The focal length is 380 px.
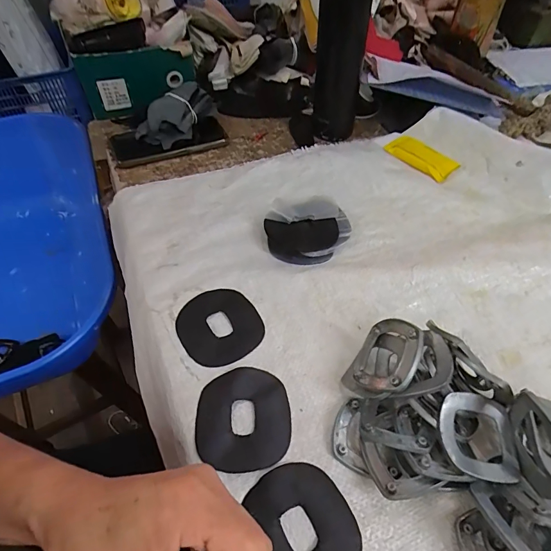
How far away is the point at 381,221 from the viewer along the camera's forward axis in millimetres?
466

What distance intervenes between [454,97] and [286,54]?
0.293 metres

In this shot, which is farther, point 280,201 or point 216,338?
point 280,201

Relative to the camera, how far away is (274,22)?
2.486ft

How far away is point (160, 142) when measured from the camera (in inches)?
21.47

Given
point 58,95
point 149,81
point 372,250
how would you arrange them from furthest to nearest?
point 58,95, point 149,81, point 372,250

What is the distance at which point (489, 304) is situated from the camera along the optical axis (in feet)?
1.269

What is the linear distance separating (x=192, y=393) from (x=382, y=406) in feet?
0.521

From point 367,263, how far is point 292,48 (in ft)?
1.565

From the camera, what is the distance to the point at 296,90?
0.673 meters

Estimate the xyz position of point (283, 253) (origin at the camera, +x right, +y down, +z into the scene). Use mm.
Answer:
(9, -25, 423)

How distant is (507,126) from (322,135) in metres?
0.276

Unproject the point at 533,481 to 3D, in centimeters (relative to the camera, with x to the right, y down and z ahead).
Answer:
(17.7, 14.1, 25.9)

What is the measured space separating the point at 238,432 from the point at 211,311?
120 mm

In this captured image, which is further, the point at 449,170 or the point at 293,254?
the point at 449,170

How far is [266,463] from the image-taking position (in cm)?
28.9

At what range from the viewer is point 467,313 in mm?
382

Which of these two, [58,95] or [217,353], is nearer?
[217,353]

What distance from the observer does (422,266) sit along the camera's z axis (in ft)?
1.337

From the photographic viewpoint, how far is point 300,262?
0.421m

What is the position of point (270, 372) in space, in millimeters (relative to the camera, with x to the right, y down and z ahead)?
(-4, 86, 336)

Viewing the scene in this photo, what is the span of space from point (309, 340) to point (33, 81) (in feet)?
5.758

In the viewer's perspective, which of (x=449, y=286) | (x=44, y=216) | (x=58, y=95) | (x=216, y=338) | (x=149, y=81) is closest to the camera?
(x=216, y=338)
